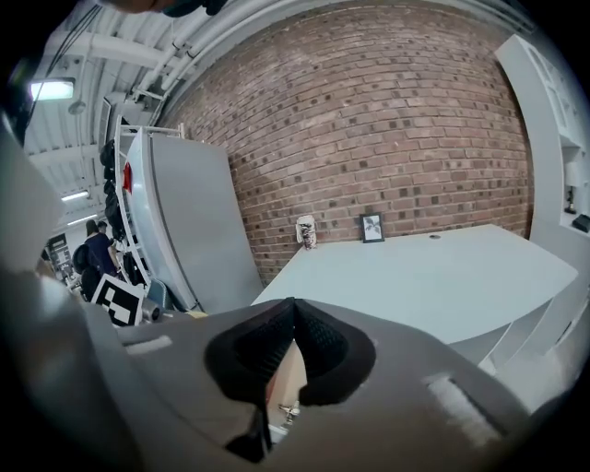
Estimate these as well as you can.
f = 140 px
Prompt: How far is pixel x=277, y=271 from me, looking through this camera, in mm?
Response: 1020

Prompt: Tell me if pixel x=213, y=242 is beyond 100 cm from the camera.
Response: No

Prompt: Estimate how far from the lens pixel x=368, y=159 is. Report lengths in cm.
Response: 60.0

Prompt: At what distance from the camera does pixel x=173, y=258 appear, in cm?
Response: 47.2

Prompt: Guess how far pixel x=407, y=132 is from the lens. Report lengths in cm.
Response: 48.1

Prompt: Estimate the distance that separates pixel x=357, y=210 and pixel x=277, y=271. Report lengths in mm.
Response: 691

